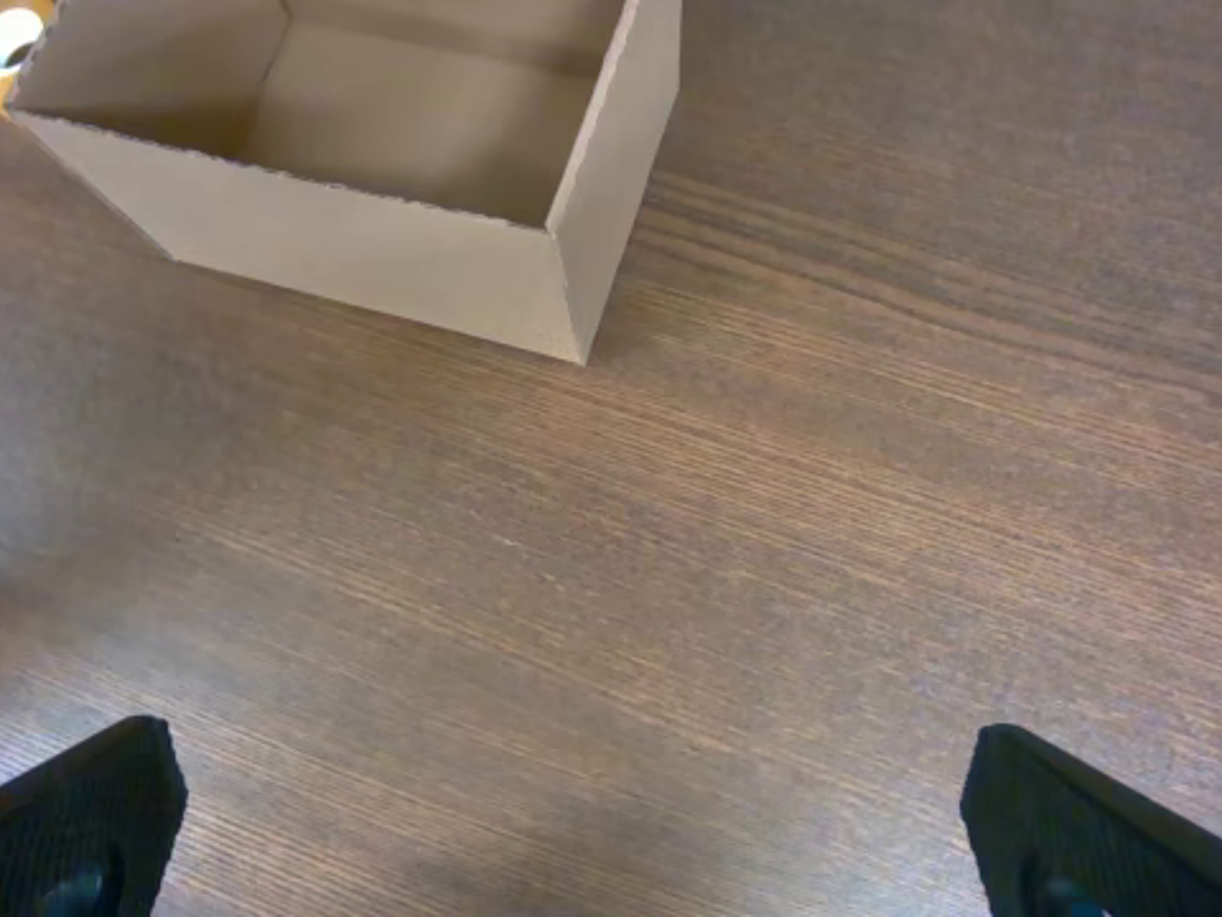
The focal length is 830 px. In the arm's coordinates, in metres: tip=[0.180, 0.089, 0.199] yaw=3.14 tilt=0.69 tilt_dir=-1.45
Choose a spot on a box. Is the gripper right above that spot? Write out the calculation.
Box: pixel (383, 154)
Spot straight below the gripper: (635, 697)
Error right in the picture: about -0.109 m
Error up in the picture: about 0.231 m
Picture right, in the arm's axes = (cos(yaw), sin(yaw)) = (cos(3.14), sin(3.14)) = (-1.000, 0.002)
Picture up, in the arm's axes = (-sin(yaw), cos(yaw)) = (-0.002, -1.000)
Move = error right * picture right + error up * picture up = -0.109 * (-1.000, 0.002) + 0.231 * (-0.002, -1.000) = (0.109, -0.231) m
Target = tip + move = (0.180, 0.089) + (0.109, -0.231) = (0.289, -0.142) m
Length of the move = sqrt(0.109^2 + (-0.231)^2) = 0.255 m
Lined up (within 0.02 m)? 0.255 >= 0.02, so no
